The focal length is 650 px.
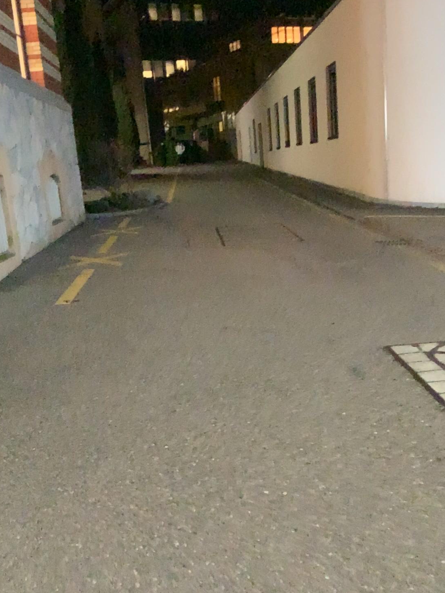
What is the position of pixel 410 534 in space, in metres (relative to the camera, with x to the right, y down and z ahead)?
(0.69, 0.88, 2.38)

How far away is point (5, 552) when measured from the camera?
2.43 meters

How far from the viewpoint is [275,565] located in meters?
2.27

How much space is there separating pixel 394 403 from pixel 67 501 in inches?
70.6

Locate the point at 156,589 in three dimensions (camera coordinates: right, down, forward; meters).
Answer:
(-0.22, 0.98, 2.18)

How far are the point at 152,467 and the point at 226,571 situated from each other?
84 cm

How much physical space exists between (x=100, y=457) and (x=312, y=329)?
6.74ft

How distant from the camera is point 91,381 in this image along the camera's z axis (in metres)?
4.09

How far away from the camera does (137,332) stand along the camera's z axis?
16.2ft

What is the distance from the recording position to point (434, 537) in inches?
92.4

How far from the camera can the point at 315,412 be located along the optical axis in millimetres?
3471

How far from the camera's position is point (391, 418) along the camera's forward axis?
11.0ft

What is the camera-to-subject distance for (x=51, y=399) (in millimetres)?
3859

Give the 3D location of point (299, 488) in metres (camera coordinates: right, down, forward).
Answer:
(0.33, 0.82, 2.75)

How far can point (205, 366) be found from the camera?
420 cm
